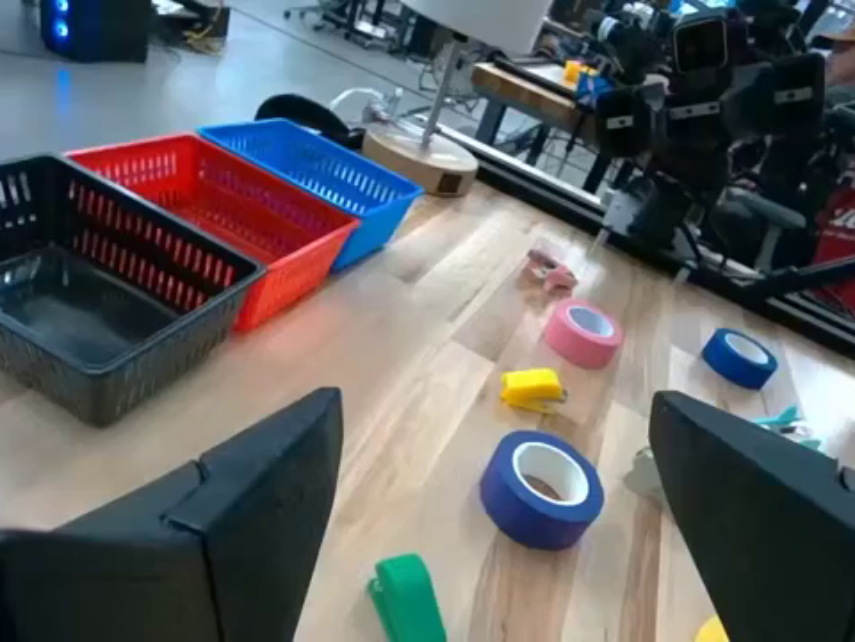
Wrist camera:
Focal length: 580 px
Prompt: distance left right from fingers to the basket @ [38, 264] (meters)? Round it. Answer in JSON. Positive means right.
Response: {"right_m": -0.25}

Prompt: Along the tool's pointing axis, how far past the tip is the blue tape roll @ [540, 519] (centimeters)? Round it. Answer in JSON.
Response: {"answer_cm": 14}

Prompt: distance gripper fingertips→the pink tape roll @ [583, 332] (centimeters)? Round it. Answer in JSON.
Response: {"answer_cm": 36}

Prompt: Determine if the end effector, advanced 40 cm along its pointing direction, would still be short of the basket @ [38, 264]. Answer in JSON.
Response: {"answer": false}

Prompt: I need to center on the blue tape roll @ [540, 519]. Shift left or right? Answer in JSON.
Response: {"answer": "right"}

